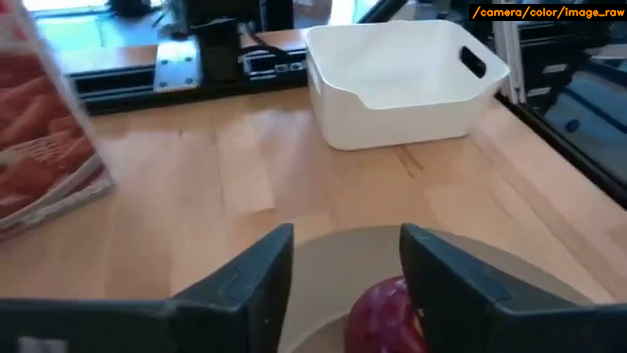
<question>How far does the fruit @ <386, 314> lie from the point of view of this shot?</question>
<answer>15.2 cm</answer>
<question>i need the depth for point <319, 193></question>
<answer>31.1 cm</answer>
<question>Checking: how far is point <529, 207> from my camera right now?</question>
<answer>30.8 cm</answer>
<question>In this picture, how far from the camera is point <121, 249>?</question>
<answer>26.1 cm</answer>
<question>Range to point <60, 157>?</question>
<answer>24.6 cm</answer>
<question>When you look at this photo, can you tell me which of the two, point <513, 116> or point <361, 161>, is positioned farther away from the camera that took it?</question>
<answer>point <513, 116></answer>
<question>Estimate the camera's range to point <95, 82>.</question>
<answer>39.8 cm</answer>
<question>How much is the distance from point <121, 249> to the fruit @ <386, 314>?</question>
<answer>22.4 cm</answer>
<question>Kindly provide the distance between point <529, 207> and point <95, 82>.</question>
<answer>51.9 cm</answer>
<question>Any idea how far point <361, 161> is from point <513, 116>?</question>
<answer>22.9 cm</answer>
